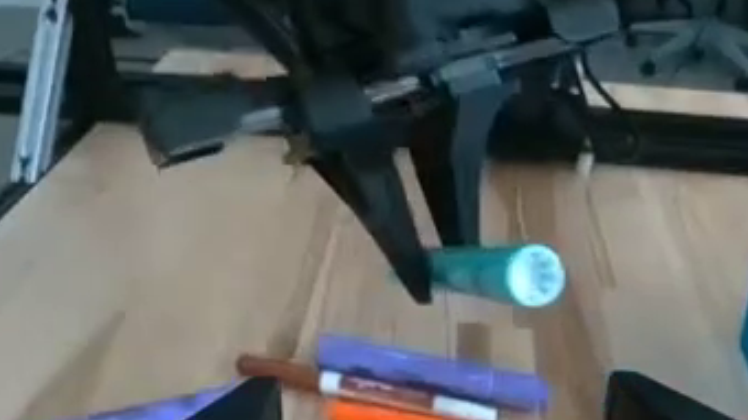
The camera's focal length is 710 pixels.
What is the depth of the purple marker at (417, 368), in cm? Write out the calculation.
Physical span ≈ 12.0 cm
Opposite edges: (317, 347), (548, 396)
Span in pixels = √((548 - 317)² + (396 - 347)²) = 236 px
Distance from the camera = focal length · physical span / span in pixels = 710 · 12.0 / 236 = 36.1 cm
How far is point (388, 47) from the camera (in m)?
0.240
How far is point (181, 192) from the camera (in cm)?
53.0
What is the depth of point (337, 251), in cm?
47.3
